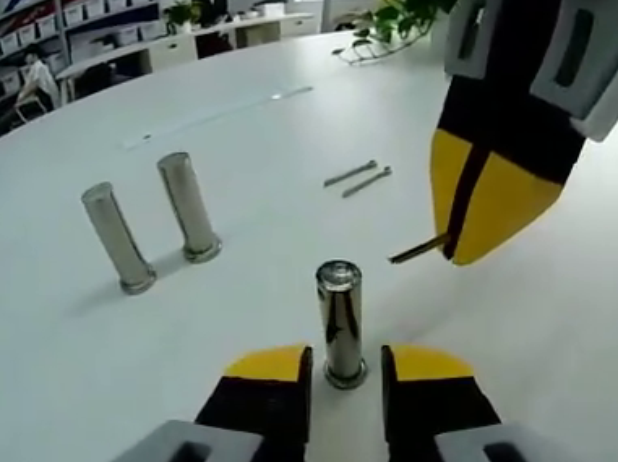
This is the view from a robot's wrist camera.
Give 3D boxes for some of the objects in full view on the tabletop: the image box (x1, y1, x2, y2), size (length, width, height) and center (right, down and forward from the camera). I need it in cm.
shiny metal cylinder: [316, 261, 367, 389], [1.5, 0.9, 6.3], [1.2, 3.9, 11.8] cm

